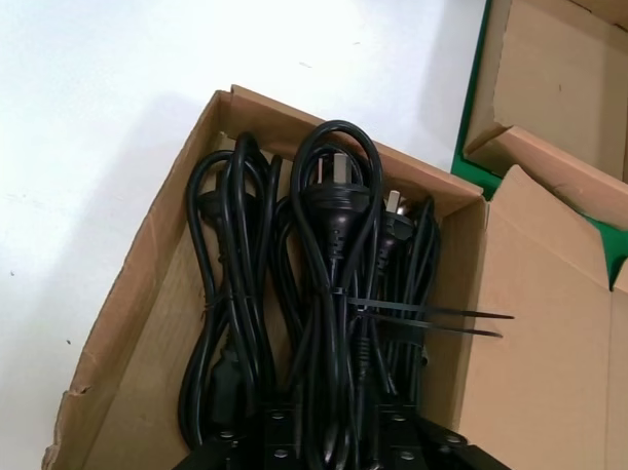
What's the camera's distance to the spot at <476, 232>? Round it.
27 centimeters

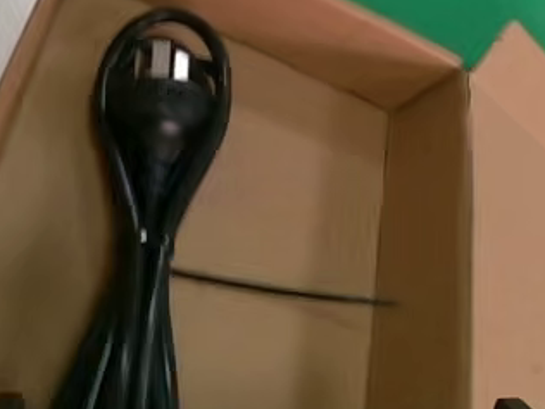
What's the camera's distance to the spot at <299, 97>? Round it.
32 centimeters

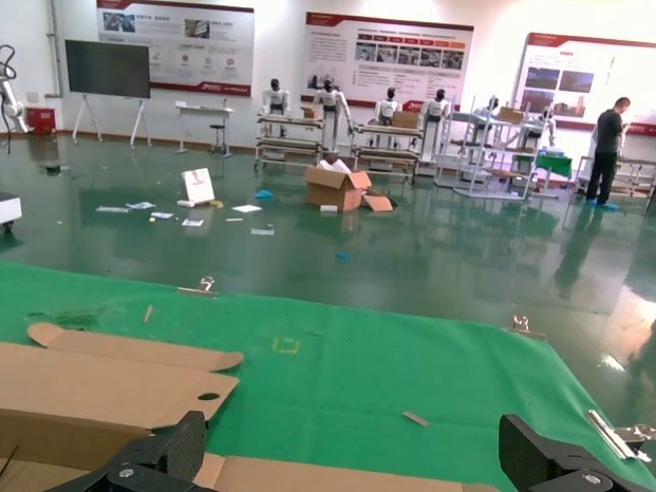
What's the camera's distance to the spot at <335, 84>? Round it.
580 centimeters

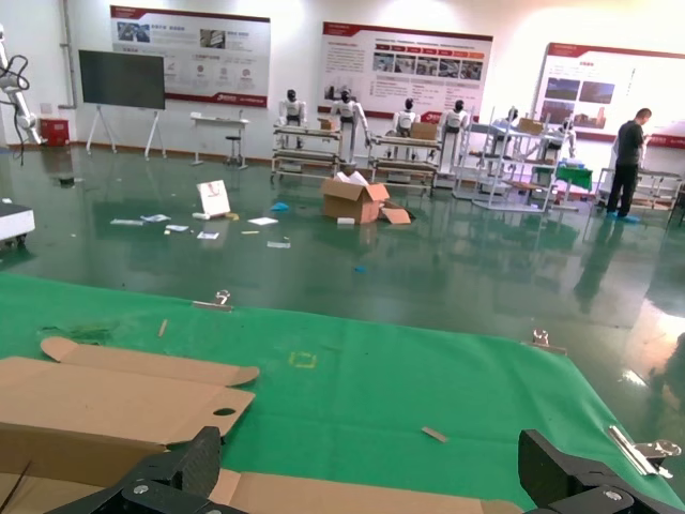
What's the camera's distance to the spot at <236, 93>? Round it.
592 centimeters

